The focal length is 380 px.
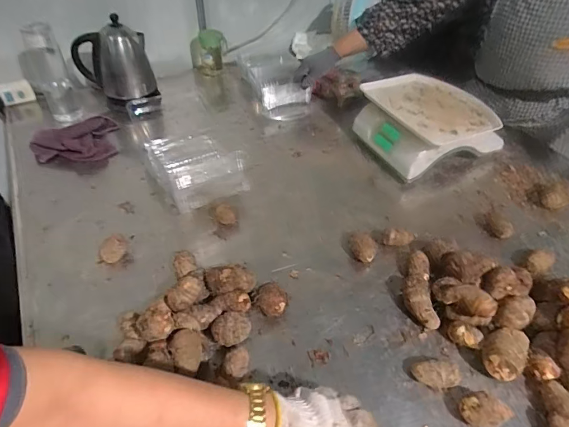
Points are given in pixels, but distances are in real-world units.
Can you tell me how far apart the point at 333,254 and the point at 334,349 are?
0.189 metres

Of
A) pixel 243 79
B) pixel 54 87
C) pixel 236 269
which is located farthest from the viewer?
pixel 243 79

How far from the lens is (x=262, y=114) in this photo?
1073mm

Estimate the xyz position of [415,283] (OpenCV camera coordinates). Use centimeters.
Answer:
(21.6, 11.5, 62.8)

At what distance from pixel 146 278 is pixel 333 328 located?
1.108 ft

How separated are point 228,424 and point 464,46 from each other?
1157 mm

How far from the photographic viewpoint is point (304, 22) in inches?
53.13

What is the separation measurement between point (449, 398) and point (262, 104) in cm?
83.5

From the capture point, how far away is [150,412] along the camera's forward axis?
0.339 m

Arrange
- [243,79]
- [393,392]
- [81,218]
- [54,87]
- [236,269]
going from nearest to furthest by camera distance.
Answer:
[393,392] < [236,269] < [81,218] < [54,87] < [243,79]

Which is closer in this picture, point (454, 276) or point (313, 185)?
point (454, 276)

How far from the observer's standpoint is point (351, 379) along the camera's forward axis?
1.813 ft

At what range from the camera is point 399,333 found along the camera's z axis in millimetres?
608

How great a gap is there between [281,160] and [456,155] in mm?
429

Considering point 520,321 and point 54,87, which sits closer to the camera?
point 520,321

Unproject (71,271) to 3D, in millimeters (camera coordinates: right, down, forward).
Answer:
(-372, 102, 667)

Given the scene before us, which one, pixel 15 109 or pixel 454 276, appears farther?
pixel 15 109

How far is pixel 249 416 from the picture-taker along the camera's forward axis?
37.8 centimetres

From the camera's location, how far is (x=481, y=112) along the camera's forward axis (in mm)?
877

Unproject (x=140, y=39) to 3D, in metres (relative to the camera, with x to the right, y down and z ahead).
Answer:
(-0.361, -0.437, 0.957)

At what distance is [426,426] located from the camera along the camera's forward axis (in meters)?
0.513

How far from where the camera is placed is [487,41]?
0.946 meters

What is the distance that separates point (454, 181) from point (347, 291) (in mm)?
436
